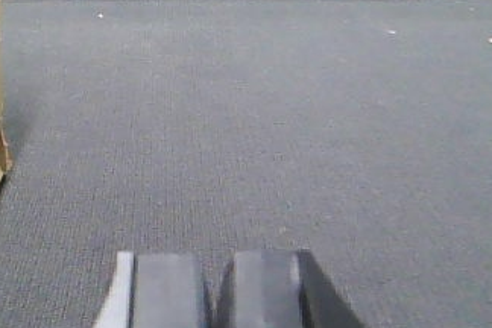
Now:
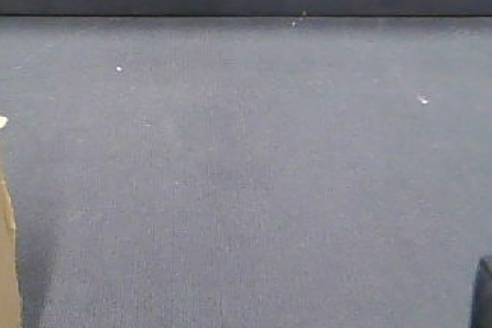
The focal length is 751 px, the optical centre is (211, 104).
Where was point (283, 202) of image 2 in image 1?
[259, 86]
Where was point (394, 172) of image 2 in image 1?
[365, 69]
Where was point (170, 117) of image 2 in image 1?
[150, 42]
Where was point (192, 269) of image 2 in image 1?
[170, 122]
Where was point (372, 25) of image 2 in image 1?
out of view
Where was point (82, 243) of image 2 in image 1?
[63, 110]
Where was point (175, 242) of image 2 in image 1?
[154, 108]
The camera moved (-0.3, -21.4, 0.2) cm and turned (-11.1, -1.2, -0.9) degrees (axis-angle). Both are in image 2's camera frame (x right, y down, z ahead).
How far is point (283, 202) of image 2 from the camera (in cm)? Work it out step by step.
Same point in image 1: (259, 86)
Lens distortion: small
Without the rotation = (259, 86) rotated by (11.1, 1.2, 0.9) degrees = (278, -61)
Shift in y = -61 - 202 = -263 px
Pixels from centre = -61 - 104 = -165 px
Depth = (focal length · move down - pixels from centre · move ahead) / shift = (751 · (-21.4) - (-165) · 0.2) / (-263) = (-16071.4 - (-33)) / (-263) = -16038.4 / (-263) = 61.0 cm
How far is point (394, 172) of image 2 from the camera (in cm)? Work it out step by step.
Same point in image 1: (365, 69)
Lens distortion: small
Without the rotation = (365, 69) rotated by (11.1, 1.2, 0.9) degrees = (388, -78)
Shift in y = -78 - 172 = -250 px
Pixels from centre = -78 - 104 = -182 px
Depth = (focal length · move down - pixels from centre · move ahead) / shift = (751 · (-21.4) - (-182) · 0.2) / (-250) = (-16071.4 - (-36.4)) / (-250) = -16035 / (-250) = 64.1 cm
